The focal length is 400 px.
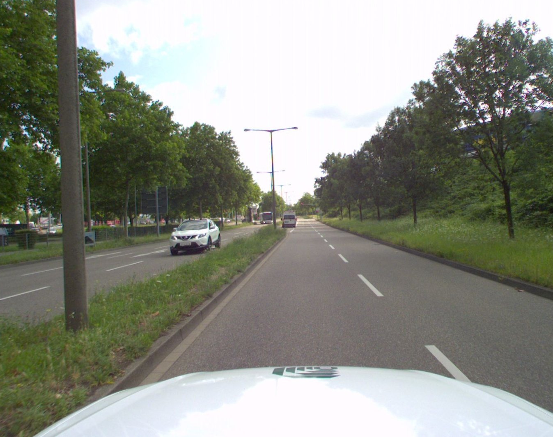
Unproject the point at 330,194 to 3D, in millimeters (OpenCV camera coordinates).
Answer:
(10489, -4506, 75136)

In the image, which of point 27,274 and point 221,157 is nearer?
point 27,274

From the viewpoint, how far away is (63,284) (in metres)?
10.9

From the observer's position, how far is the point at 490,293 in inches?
297

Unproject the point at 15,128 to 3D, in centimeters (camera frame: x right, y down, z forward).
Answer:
(-1056, -360, 1685)

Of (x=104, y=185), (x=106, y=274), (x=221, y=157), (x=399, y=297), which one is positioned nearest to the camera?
(x=399, y=297)

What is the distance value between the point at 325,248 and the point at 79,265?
10.8 metres

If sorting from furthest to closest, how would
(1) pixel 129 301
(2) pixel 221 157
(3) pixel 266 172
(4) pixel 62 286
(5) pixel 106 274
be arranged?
(3) pixel 266 172
(2) pixel 221 157
(5) pixel 106 274
(4) pixel 62 286
(1) pixel 129 301

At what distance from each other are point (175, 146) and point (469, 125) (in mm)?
23107

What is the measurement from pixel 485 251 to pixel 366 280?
434cm

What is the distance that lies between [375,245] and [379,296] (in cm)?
1388

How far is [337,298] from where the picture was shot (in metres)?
7.57

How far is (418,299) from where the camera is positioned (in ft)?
23.3

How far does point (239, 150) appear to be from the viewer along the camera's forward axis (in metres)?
57.6

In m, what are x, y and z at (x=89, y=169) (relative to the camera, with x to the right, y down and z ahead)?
(-14.40, -3.80, 31.76)

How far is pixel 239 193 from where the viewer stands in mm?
73702

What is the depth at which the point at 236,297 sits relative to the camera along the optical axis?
786cm

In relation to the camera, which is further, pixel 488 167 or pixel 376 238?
pixel 376 238

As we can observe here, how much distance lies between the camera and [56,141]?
22.0 metres

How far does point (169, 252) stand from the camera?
2061 cm

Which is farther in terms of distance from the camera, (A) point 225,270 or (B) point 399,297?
(A) point 225,270

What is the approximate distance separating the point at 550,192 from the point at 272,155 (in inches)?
1001

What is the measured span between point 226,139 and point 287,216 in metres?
15.3
